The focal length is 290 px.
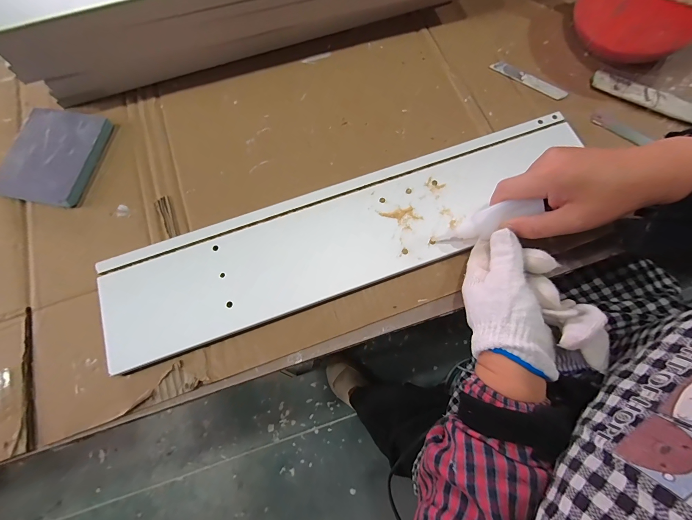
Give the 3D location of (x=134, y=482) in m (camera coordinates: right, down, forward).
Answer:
(-0.698, 0.732, 0.961)

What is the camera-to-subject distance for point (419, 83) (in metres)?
0.388

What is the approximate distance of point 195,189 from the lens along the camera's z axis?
0.347m

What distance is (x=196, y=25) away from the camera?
339mm

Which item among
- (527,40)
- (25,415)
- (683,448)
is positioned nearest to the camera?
(683,448)

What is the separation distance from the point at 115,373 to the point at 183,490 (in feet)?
3.207

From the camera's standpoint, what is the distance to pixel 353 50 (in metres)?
0.404

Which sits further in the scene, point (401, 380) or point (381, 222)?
point (401, 380)

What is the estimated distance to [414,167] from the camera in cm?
33.6

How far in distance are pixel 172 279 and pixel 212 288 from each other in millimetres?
43

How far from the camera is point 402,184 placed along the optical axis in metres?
0.330

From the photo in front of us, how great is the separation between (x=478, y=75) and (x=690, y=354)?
0.370 meters

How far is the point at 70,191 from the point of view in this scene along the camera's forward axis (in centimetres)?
33.8

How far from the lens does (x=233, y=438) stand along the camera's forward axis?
0.977 m

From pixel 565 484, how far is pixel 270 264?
11.23 inches

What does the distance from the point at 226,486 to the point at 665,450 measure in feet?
3.817

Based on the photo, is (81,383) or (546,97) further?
(546,97)

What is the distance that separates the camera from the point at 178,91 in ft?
1.286

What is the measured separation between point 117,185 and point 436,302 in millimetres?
397

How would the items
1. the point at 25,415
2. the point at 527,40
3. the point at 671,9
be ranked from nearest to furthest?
the point at 25,415, the point at 671,9, the point at 527,40

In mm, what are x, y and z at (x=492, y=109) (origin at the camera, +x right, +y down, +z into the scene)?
(187, -193, 374)

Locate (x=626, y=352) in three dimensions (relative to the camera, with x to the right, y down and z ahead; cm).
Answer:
(24.6, 8.1, 25.6)

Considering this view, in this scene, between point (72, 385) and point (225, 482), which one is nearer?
point (72, 385)
